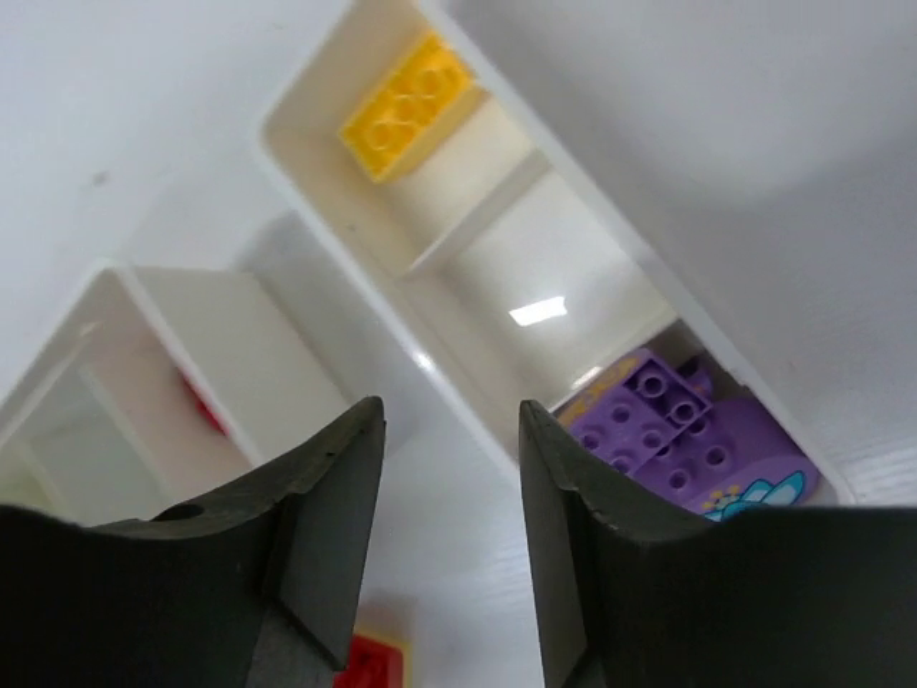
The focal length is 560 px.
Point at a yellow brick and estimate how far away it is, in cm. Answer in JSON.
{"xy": [409, 103], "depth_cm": 25.2}
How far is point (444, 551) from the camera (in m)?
0.319
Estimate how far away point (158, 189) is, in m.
0.344
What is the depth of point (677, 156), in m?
0.240
